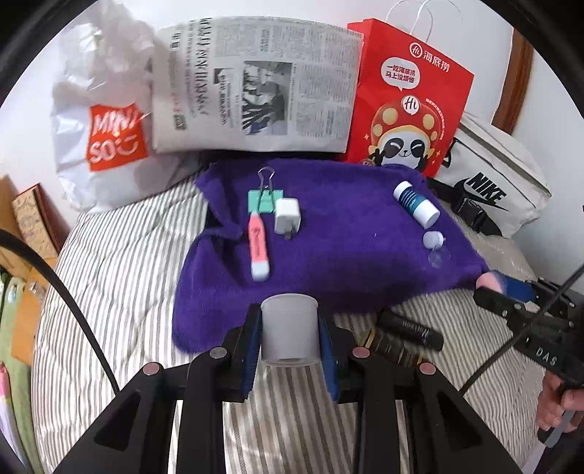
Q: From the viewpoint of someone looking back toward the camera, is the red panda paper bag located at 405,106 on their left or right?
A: left
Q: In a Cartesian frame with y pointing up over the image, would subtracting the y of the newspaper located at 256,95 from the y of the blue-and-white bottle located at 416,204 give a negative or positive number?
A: negative
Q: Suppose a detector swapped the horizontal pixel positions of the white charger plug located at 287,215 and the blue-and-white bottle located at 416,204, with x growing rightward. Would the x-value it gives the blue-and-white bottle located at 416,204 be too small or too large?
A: too small
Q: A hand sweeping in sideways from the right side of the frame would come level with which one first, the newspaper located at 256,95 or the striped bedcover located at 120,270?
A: the newspaper
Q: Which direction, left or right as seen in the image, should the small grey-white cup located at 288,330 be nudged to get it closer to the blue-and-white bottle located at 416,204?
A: right
